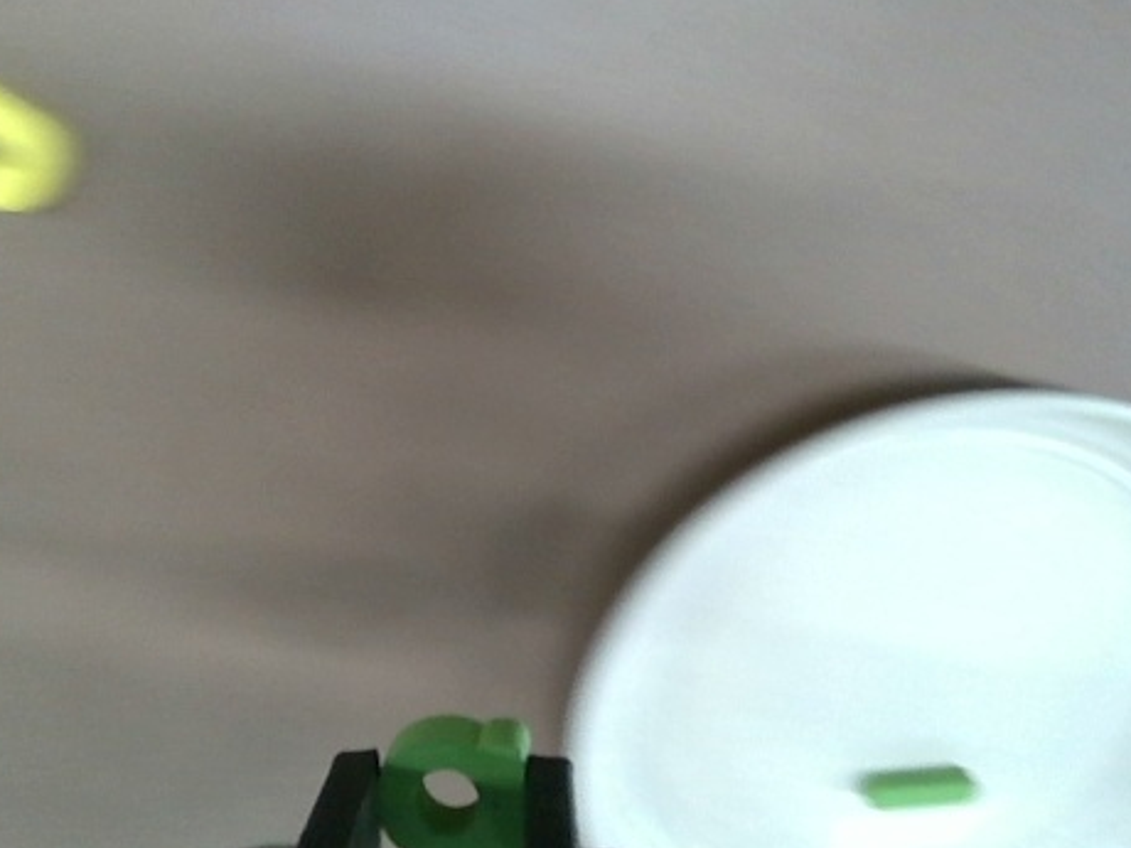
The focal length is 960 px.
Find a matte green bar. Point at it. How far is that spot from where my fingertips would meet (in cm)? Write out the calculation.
Where the fingertips would meet: pixel (457, 812), depth ≈ 16.4 cm
Matte green bar: pixel (920, 787), depth ≈ 27.3 cm
Ahead = object depth − fingertip depth = 27.3 − 16.4 = 10.9 cm
Right of the fingertips ≈ 12.6 cm
Down from the fingertips ≈ 3.3 cm
Distance = √(ahead² + right² + down²) = √(10.9² + 12.6² + 3.3²) = 17.0 cm
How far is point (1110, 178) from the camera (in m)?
0.216
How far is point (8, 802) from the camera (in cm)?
27.5
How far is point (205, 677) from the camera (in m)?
0.260
